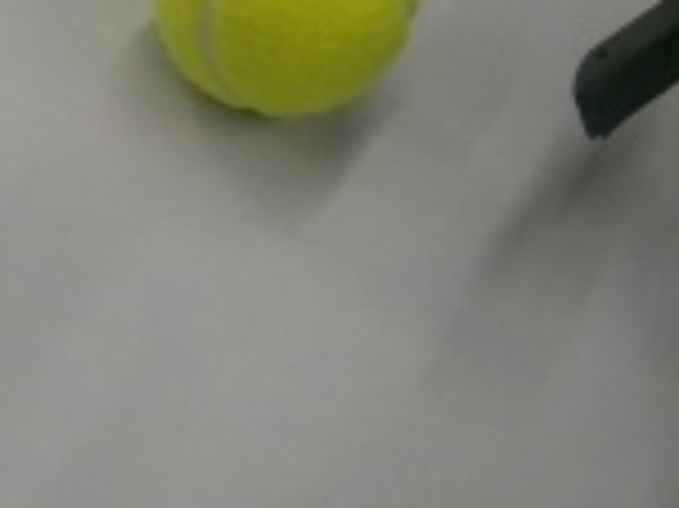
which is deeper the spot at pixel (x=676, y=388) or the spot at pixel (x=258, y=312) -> The spot at pixel (x=676, y=388).
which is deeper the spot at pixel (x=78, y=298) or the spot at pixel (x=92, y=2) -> The spot at pixel (x=92, y=2).
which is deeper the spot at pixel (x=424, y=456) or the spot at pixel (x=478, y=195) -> The spot at pixel (x=478, y=195).
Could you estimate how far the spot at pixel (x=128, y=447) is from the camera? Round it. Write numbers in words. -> Twenty-one centimetres.
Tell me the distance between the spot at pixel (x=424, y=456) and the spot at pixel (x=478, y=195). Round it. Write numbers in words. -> Eight centimetres.
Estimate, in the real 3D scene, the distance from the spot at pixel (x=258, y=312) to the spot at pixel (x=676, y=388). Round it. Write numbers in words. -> Twelve centimetres.
